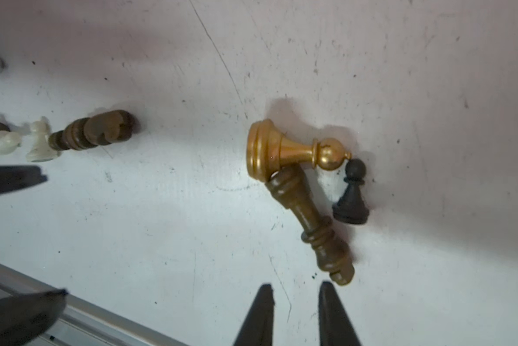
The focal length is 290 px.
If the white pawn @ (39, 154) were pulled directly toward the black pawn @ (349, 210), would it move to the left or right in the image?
right

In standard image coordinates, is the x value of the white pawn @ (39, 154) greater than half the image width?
no

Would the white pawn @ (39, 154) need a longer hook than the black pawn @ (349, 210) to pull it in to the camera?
yes

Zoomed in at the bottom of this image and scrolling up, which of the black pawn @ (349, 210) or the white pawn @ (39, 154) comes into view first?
the black pawn

